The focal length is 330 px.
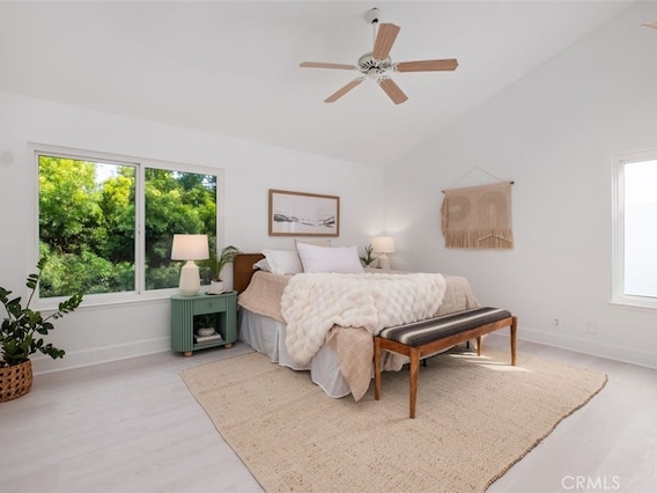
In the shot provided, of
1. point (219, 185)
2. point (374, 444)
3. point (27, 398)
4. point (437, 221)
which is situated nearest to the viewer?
point (374, 444)

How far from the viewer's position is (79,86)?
2.68 metres

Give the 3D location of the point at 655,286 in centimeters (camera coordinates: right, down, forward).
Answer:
(307, 38, 317)

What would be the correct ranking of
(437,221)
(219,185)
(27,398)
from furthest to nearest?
(437,221) > (219,185) > (27,398)

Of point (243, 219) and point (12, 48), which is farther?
point (243, 219)

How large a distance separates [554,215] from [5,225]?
5.24 m

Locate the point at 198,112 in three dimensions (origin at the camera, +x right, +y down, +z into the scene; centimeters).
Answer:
(-133, -136, 330)

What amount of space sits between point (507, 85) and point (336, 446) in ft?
14.1

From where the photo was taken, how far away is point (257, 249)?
4.05 m

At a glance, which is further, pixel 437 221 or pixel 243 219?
pixel 437 221

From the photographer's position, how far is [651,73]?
10.1ft

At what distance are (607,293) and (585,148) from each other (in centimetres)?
149

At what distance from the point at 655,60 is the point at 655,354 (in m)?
2.67

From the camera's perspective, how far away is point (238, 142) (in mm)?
3879

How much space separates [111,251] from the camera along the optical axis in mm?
3139

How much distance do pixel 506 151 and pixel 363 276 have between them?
246 centimetres

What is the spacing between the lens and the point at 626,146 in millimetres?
3226

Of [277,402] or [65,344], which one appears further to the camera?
[65,344]

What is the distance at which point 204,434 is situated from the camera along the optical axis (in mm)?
1919

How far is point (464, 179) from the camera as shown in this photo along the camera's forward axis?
176 inches

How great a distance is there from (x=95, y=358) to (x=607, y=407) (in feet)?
13.5

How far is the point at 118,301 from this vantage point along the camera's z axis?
310cm

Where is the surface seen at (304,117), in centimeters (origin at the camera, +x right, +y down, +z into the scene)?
(-28, -150, 380)
